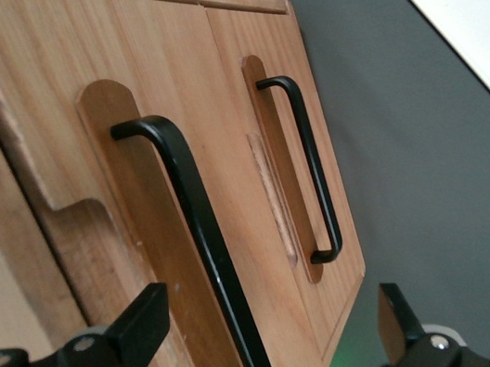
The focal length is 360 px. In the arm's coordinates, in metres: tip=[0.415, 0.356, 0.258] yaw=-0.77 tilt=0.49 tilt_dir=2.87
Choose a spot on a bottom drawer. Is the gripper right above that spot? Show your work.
Bottom drawer: at (279, 130)
Spot straight below the gripper: (389, 134)
Offset right in the image ≈ -0.070 m
Offset up in the image ≈ 0.029 m
Image right, in the arm's axes = (cos(yaw), sin(yaw)) = (cos(-0.77), sin(-0.77)) = (0.718, -0.696)
Image up, in the arm's axes = (-sin(yaw), cos(yaw)) = (0.696, 0.718)
Move = offset right × image right + offset up × image up = -0.070 × (0.718, -0.696) + 0.029 × (0.696, 0.718) = (-0.030, 0.070) m
Goal = tip + move = (0.415, 0.356) + (-0.030, 0.070) = (0.385, 0.426) m
Length of the move = √((-0.030)² + 0.070²) = 0.076 m
Lined up (within 0.02 m)? 0.076 ≥ 0.02, so no
